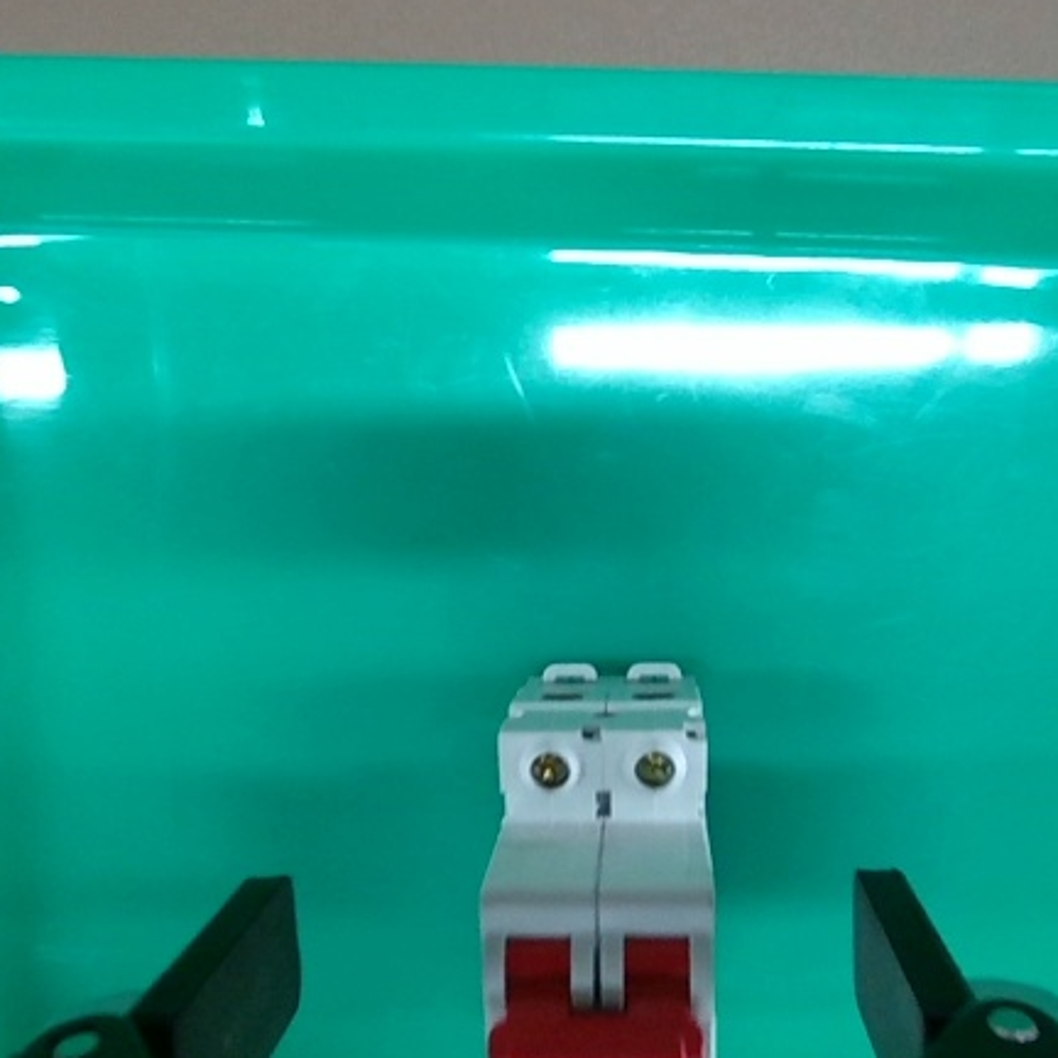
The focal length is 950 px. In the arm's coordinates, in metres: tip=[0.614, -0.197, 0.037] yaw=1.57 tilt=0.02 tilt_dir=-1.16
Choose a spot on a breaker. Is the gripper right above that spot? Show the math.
Breaker: at (596, 897)
Where the gripper would land: (575, 890)
Offset right in the image ≈ 0.005 m
Offset up in the image ≈ 0.008 m
Image right, in the arm's axes = (cos(yaw), sin(yaw)) = (cos(1.57), sin(1.57)) = (0.001, 1.000)
Image up, in the arm's axes = (-sin(yaw), cos(yaw)) = (-1.000, 0.001)
Move = offset right × image right + offset up × image up = 0.005 × (0.001, 1.000) + 0.008 × (-1.000, 0.001) = (-0.008, 0.005) m
New position = tip + move = (0.614, -0.197) + (-0.008, 0.005) = (0.606, -0.192) m
Distance to move = √((-0.008)² + 0.005²) = 0.009 m
Lined up (within 0.02 m)? 0.009 < 0.02, so yes
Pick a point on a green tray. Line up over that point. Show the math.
Green tray: at (297, 405)
Where the gripper would land: (575, 890)
Offset right in the image ≈ -0.058 m
Offset up in the image ≈ 0.085 m
Image right, in the arm's axes = (cos(yaw), sin(yaw)) = (cos(1.57), sin(1.57)) = (0.001, 1.000)
Image up, in the arm's axes = (-sin(yaw), cos(yaw)) = (-1.000, 0.001)
Move = offset right × image right + offset up × image up = -0.058 × (0.001, 1.000) + 0.085 × (-1.000, 0.001) = (-0.085, -0.058) m
New position = tip + move = (0.614, -0.197) + (-0.085, -0.058) = (0.529, -0.255) m
Distance to move = √((-0.085)² + (-0.058)²) = 0.103 m
Lined up already (within 0.02 m)? 0.103 ≥ 0.02, so no
